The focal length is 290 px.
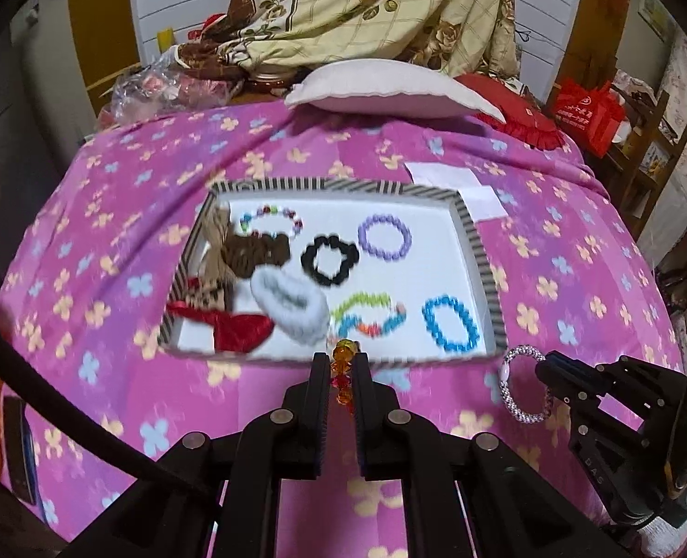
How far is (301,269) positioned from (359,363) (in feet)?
0.684

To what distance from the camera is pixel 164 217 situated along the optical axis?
1.104 ft

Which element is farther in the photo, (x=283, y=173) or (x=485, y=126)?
(x=485, y=126)

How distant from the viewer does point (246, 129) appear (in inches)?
19.34

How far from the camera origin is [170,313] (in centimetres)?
24.0

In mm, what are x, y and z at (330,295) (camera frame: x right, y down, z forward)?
(-14, 17, 294)

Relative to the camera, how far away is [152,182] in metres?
0.400

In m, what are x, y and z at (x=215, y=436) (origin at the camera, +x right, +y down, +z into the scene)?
(-0.116, 0.141, 0.210)

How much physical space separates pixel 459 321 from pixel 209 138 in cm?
54.3

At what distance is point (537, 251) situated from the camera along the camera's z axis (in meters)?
0.357

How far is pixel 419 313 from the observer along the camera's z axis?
289 millimetres

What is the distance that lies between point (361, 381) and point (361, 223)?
27.0 centimetres

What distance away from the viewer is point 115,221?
13.73 inches

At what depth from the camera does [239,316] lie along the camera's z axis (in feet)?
0.851

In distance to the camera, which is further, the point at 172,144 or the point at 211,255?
the point at 172,144

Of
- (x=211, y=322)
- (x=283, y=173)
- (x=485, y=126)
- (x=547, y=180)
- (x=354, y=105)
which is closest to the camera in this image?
(x=211, y=322)

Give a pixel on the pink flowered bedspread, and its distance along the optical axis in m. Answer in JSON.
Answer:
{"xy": [111, 208], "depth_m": 0.365}

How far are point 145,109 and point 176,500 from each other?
899mm
